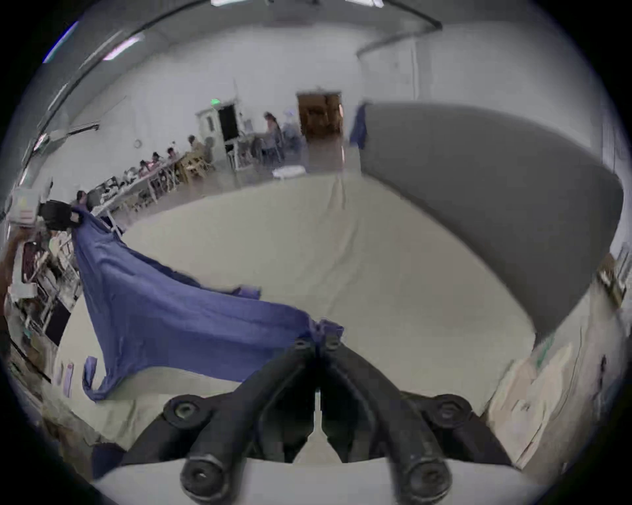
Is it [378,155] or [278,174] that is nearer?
[378,155]

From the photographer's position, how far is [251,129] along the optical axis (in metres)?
5.30

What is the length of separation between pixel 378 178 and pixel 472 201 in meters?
0.69

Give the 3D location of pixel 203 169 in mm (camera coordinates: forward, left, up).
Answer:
(3925, 2883, 2132)

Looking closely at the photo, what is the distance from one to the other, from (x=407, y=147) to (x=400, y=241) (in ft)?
1.66

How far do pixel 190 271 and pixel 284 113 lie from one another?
6787 mm

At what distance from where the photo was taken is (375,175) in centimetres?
112.4

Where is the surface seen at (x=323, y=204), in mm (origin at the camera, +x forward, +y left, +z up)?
(909, -37, 242)

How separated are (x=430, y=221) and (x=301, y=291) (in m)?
0.64

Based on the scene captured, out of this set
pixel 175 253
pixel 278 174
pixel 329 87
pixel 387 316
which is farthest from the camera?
pixel 329 87

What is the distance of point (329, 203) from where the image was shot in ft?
3.01

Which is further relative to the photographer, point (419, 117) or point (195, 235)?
point (195, 235)

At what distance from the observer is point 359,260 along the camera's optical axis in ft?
1.89

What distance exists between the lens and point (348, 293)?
485 millimetres

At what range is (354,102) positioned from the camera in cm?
546.1

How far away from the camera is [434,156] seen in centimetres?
60.6

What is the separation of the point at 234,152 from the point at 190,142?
6.267 ft

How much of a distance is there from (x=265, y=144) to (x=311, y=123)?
3.06 meters

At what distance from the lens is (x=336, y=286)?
0.51m

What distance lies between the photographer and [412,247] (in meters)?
0.60

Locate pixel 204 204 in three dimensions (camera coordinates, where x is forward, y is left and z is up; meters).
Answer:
(1.120, 0.773, 0.335)

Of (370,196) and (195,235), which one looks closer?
(195,235)

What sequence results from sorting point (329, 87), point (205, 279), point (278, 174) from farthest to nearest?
point (329, 87)
point (278, 174)
point (205, 279)
